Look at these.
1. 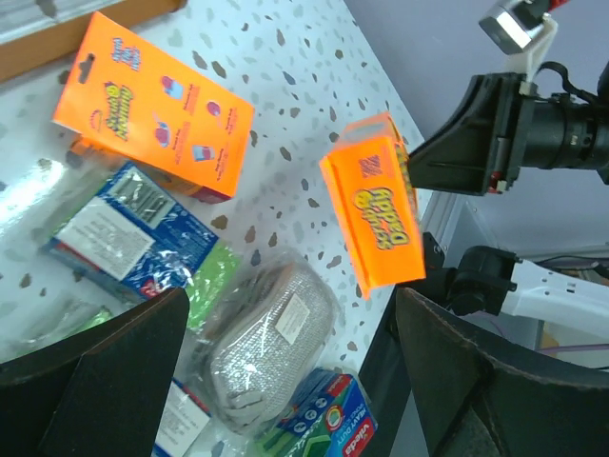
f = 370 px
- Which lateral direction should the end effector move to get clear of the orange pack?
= right
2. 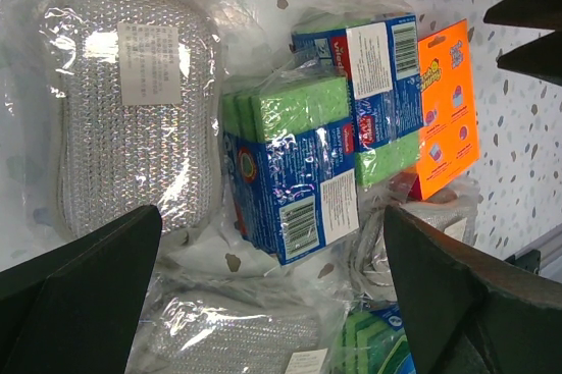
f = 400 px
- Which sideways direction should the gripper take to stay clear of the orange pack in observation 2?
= left
